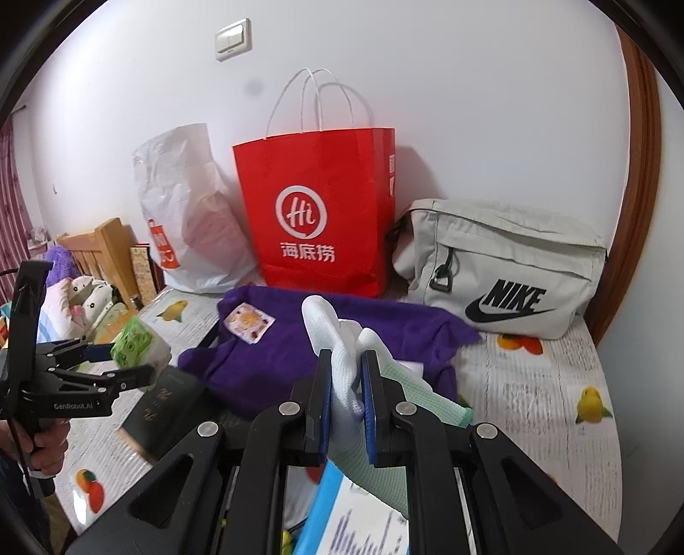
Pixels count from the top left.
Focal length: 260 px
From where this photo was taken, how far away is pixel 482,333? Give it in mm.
366 mm
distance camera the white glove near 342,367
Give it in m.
0.104 m
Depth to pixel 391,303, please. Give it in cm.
38.1 cm
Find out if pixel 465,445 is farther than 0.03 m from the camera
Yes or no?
Yes
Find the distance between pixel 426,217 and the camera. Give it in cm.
34.0 cm
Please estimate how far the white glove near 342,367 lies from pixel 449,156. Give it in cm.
40.8 cm
